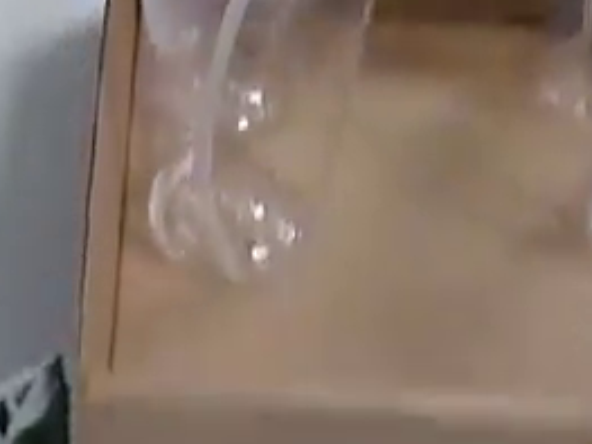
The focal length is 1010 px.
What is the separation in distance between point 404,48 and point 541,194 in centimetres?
5.6

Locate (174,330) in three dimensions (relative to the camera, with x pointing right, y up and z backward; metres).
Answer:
(-0.027, -0.024, -0.222)

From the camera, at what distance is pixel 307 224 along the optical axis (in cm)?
24.2

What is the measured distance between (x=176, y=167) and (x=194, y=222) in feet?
0.046

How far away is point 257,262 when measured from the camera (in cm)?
23.4

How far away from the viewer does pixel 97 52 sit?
0.907 ft

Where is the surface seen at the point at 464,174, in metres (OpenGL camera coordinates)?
(0.041, 0.012, -0.258)

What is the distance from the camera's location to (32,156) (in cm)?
25.0

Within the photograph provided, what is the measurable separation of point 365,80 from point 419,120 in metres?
0.019

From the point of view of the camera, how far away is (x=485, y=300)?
23.9 centimetres

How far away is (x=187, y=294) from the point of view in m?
0.228

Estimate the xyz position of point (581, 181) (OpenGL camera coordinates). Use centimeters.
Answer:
(6.9, 1.0, -26.3)

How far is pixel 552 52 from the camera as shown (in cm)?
29.0

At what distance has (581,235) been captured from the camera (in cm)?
25.3

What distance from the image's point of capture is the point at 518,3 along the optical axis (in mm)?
290

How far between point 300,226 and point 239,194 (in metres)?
0.016
